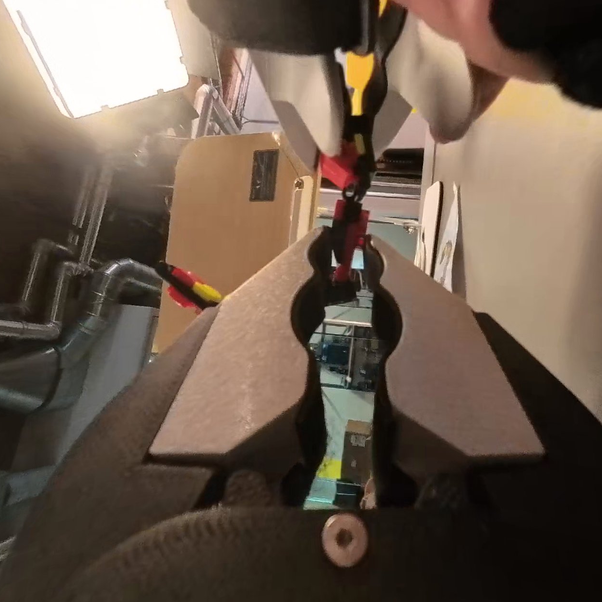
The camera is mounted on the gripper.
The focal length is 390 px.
Q: Can you tell if the point at (65, 297) is closer to the camera than the point at (57, 566)? Answer yes or no.
A: No.
Q: From where this photo was taken, how far away is the point at (320, 429)?
A: 8.0 cm.
Q: Work out how far the point at (390, 105) is from the camera's viewpoint.
A: Close to 13.5 cm.
Q: Out of the point at (222, 160) and the point at (23, 12), which one is the farther away?
A: The farther one is the point at (23, 12).
Q: So how far away from us is the point at (389, 434) in this picture?
A: The camera is 7.2 cm from the point at (389, 434).
Q: How far from the point at (23, 12) is the point at (222, 160)?
A: Just about 44.2 cm.
Q: Please compute the straight-line distance between the point at (65, 297) and the point at (390, 105).
A: It comes to 320.4 cm.
